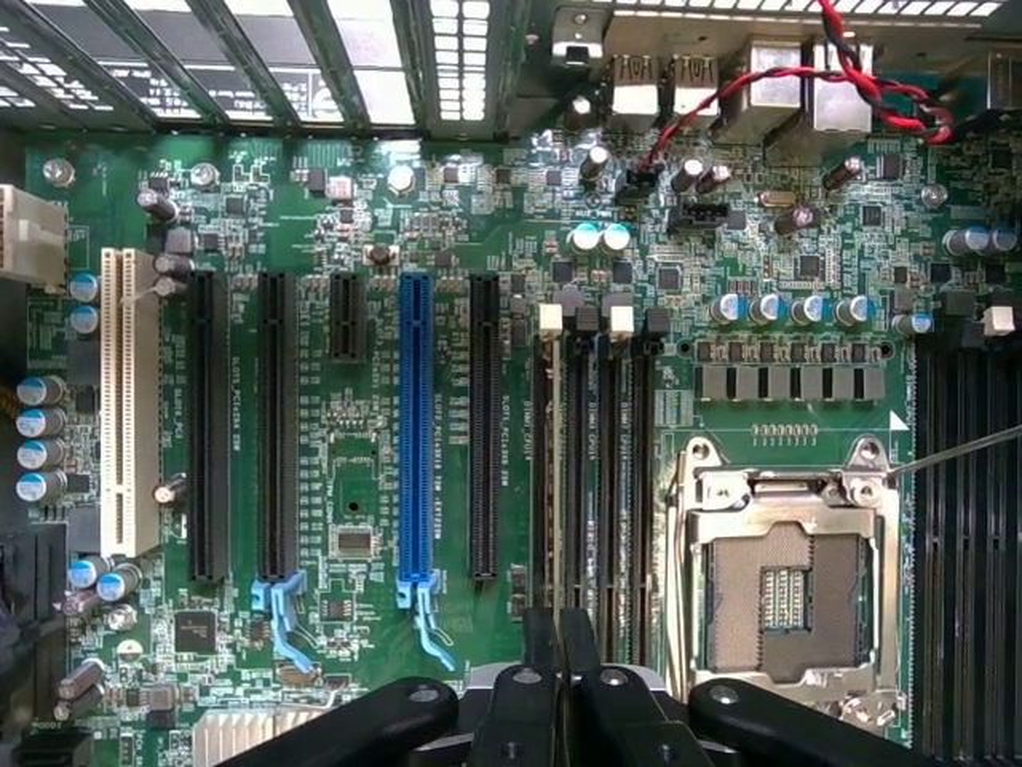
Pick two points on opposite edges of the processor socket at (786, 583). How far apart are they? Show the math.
Real size ≈ 7.8 cm
Opposite edges: (668, 585), (899, 582)
Size in the image = √((899 - 668)² + (585 - 582)²) = 231 px
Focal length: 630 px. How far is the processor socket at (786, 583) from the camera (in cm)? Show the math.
Depth = focal length · real size / size in the image = 630 · 7.8 / 231 = 21.3 cm
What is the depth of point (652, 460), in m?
0.197
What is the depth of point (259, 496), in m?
0.189
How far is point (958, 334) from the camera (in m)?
0.187
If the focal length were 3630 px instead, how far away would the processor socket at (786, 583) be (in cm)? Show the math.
Depth = focal length · real size / size in the image = 3630 · 7.8 / 231 = 122.6 cm
